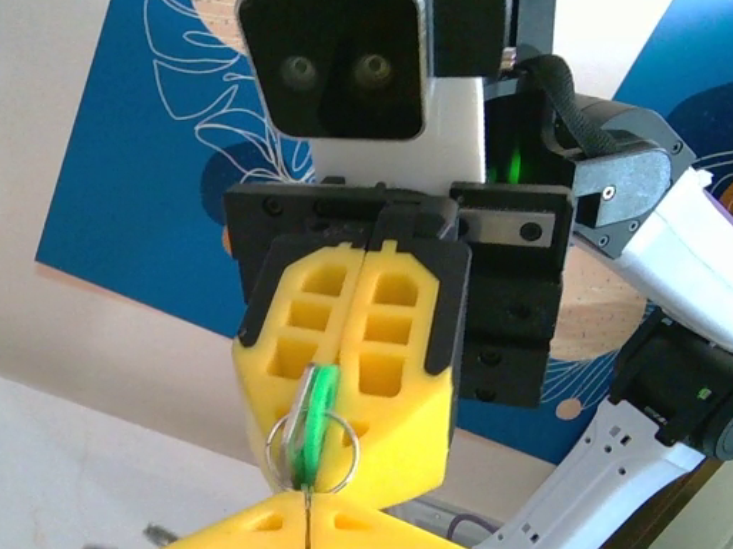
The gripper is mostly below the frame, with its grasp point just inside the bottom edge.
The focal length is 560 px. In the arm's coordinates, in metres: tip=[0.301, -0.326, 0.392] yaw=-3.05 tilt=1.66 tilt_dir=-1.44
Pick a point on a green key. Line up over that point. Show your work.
Green key: pixel (314, 419)
Spot straight below the gripper: below the picture
Error right in the picture ≈ -0.004 m
Error up in the picture ≈ 0.016 m
Picture right, in the arm's axes = (cos(yaw), sin(yaw)) = (cos(-3.05), sin(-3.05)) = (-0.996, -0.091)
Picture up, in the arm's axes = (-sin(yaw), cos(yaw)) = (0.091, -0.996)
Move = error right × picture right + error up × picture up = -0.004 × (-0.996, -0.091) + 0.016 × (0.091, -0.996) = (0.005, -0.016) m
Target = tip + move = (0.301, -0.326) + (0.005, -0.016) = (0.306, -0.342) m
Length of the move = √(0.005² + (-0.016)²) = 0.017 m
Lined up before moving (within 0.02 m)? 0.017 < 0.02, so yes
